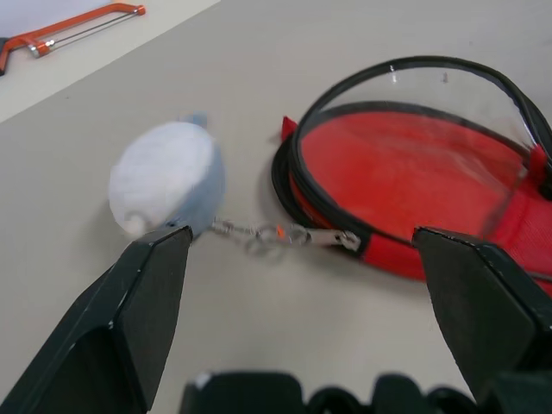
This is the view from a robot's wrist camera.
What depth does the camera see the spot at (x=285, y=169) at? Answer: 0.242 meters or so.
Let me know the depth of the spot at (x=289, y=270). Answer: It's about 0.196 meters away.
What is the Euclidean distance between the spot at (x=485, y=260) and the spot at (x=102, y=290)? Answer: 0.077 meters or so.
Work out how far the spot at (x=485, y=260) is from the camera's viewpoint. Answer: About 0.071 meters from the camera.
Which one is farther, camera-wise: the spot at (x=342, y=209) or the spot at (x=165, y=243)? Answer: I think the spot at (x=342, y=209).
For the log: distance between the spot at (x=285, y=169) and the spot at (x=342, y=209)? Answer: Around 0.065 meters, point to point.
